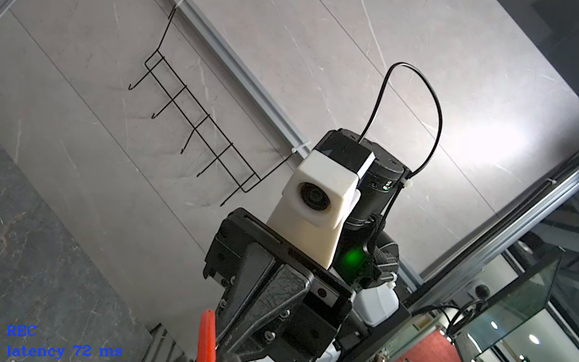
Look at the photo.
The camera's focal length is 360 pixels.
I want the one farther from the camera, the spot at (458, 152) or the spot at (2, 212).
spot at (458, 152)

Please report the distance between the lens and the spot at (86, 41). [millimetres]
709

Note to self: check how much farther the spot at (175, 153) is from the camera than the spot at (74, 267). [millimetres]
133

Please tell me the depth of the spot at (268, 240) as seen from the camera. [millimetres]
253

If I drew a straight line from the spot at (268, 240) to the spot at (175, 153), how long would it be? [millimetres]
558

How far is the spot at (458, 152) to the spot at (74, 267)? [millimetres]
790

